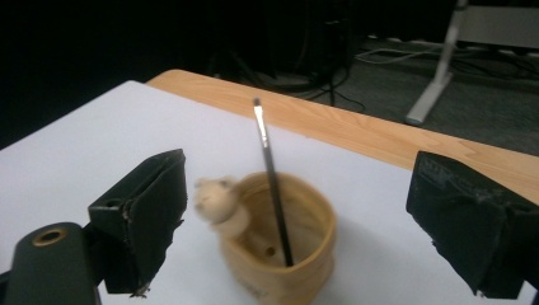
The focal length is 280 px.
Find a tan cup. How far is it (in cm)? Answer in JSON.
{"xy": [280, 284], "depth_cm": 15.3}
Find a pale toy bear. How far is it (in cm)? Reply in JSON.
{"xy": [219, 209], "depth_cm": 15.6}
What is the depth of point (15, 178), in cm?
35.5
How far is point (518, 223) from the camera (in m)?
0.060
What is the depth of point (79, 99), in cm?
98.4
